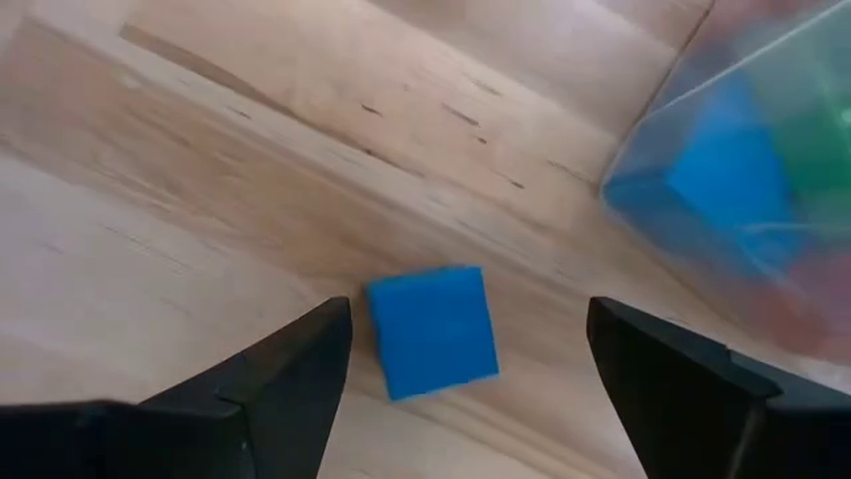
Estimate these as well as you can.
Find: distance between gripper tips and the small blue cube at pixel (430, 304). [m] 0.012 metres.
